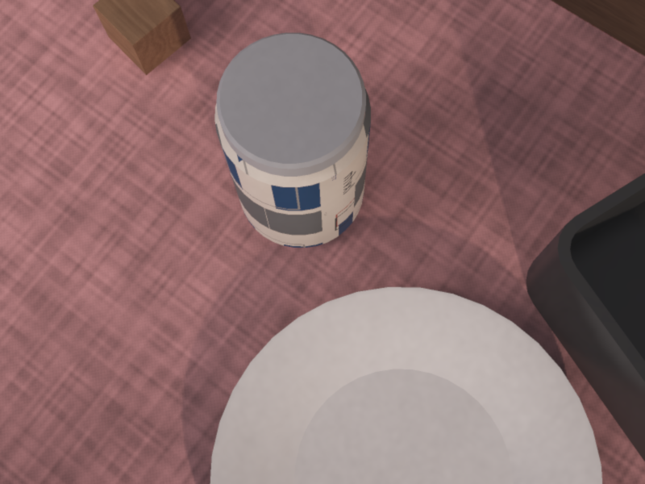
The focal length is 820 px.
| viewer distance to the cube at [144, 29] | 55.2 centimetres |
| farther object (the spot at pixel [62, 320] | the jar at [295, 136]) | the spot at pixel [62, 320] |
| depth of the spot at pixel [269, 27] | 60.0 centimetres |
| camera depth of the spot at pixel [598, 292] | 53.8 centimetres |
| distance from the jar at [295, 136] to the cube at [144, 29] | 19.1 centimetres |
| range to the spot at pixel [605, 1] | 100.1 centimetres |
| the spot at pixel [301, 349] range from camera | 51.7 centimetres |
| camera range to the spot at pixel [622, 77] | 58.4 centimetres |
